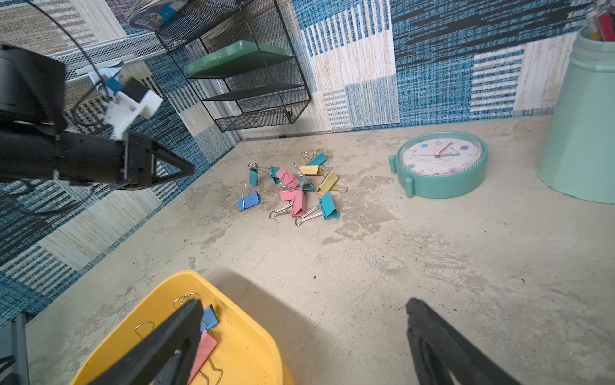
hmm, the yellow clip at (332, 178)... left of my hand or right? right
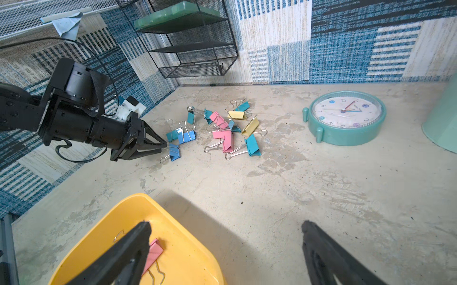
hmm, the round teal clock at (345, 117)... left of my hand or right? right
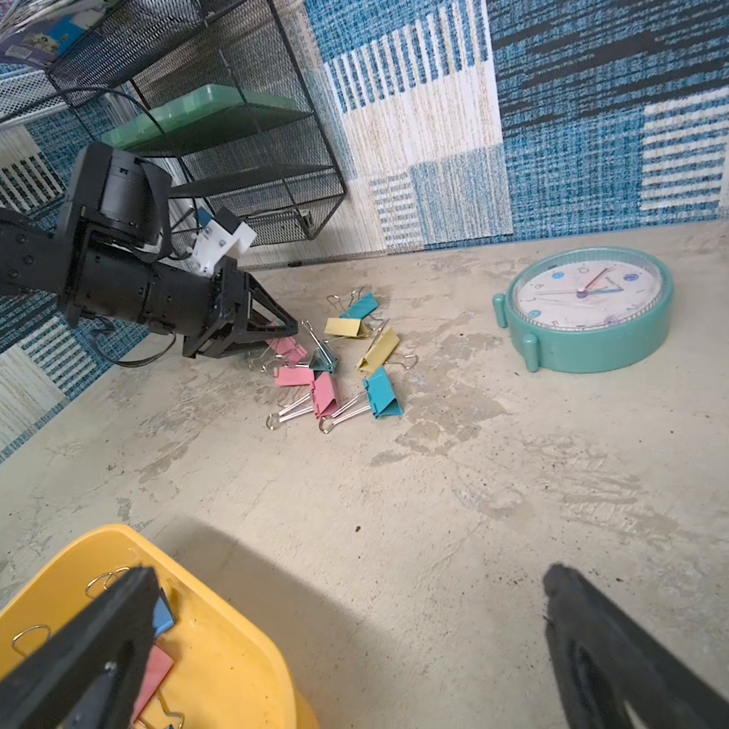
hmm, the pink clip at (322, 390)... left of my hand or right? left
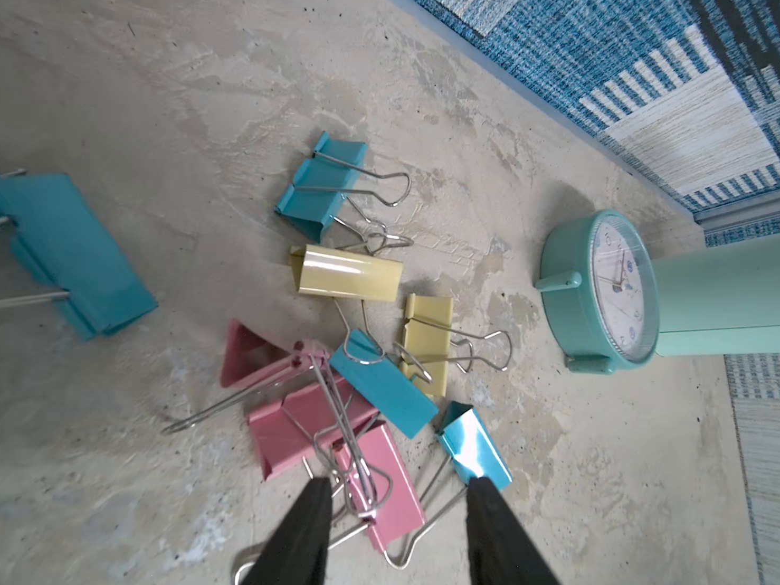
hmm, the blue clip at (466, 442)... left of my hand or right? right
